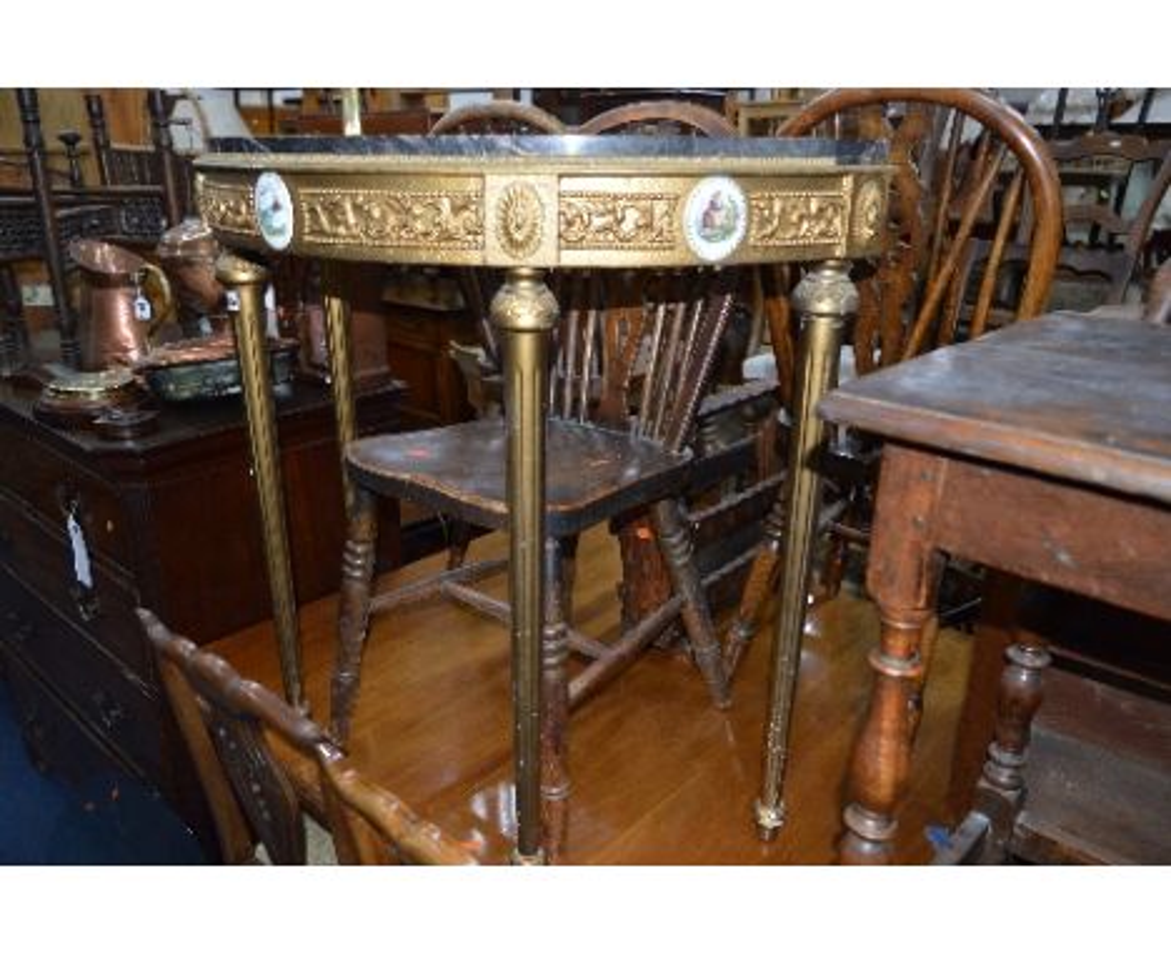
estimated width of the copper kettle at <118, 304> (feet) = 0.7
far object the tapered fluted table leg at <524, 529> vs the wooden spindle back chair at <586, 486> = wooden spindle back chair
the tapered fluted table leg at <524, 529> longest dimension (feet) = 1.9
